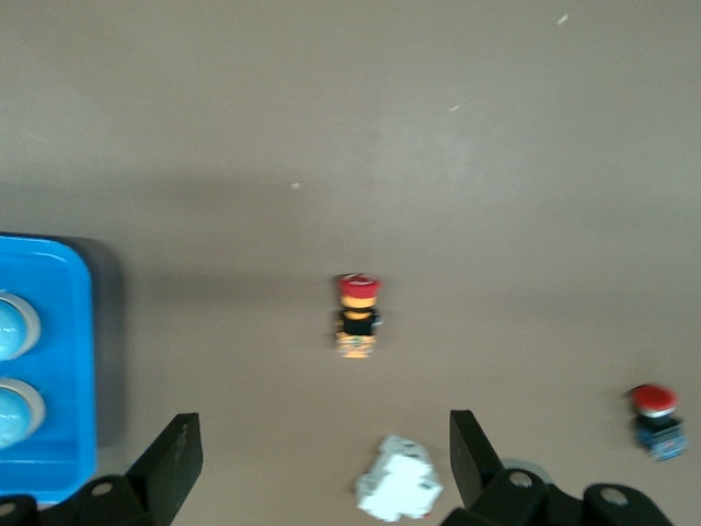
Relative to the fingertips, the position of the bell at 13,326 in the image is higher.
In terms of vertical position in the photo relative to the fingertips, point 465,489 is further down.
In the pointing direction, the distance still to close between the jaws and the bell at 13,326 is 21.7cm.
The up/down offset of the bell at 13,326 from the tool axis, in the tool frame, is 2.0cm down.
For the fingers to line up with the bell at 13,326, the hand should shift 29.3cm left.
